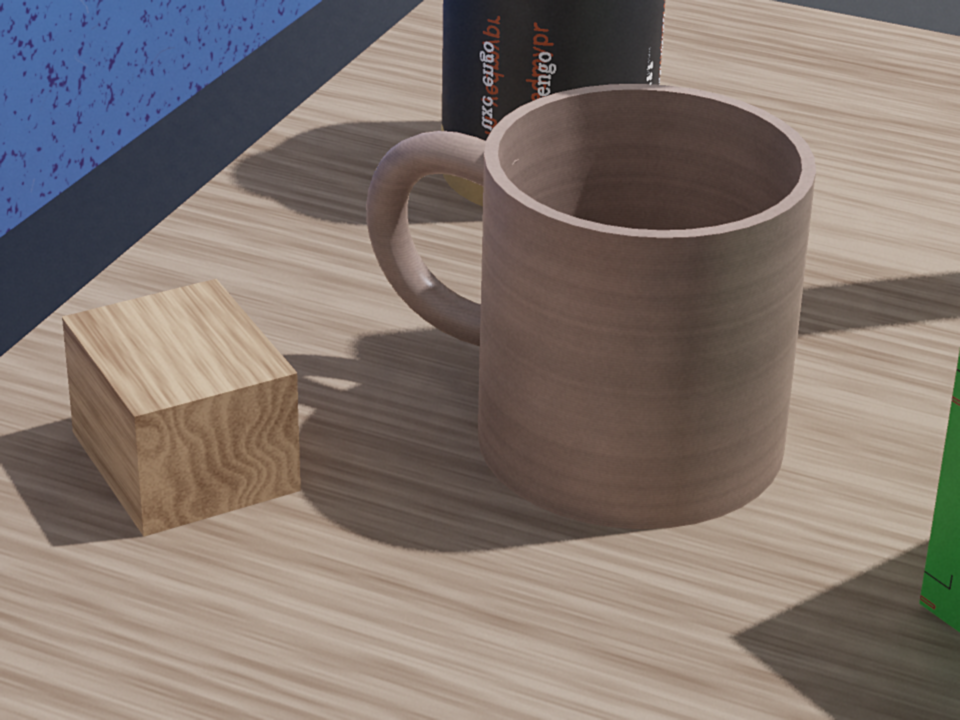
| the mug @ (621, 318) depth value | 48 cm |
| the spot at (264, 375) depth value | 50 cm |
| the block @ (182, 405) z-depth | 49 cm |
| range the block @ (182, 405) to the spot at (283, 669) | 6 cm |
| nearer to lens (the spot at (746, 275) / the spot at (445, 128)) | the spot at (746, 275) |
